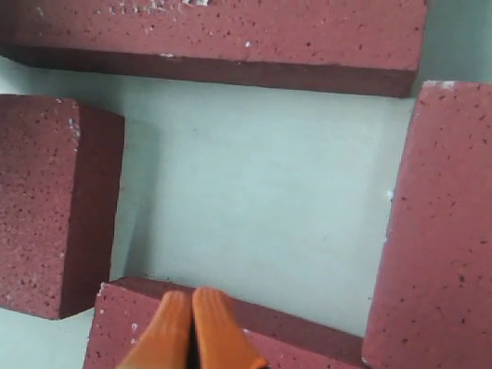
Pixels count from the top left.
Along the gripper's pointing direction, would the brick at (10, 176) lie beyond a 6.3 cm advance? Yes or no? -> yes
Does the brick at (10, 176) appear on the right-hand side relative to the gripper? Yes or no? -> no
